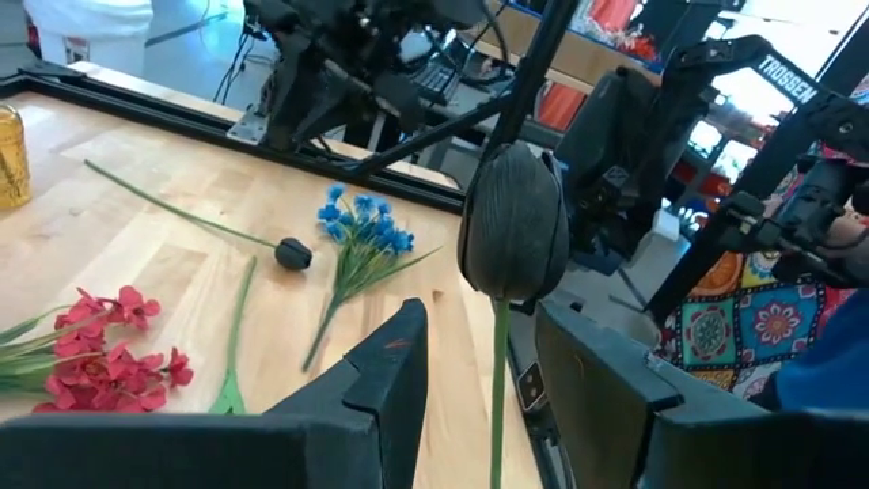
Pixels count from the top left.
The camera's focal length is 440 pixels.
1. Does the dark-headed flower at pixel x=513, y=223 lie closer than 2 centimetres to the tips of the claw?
nope
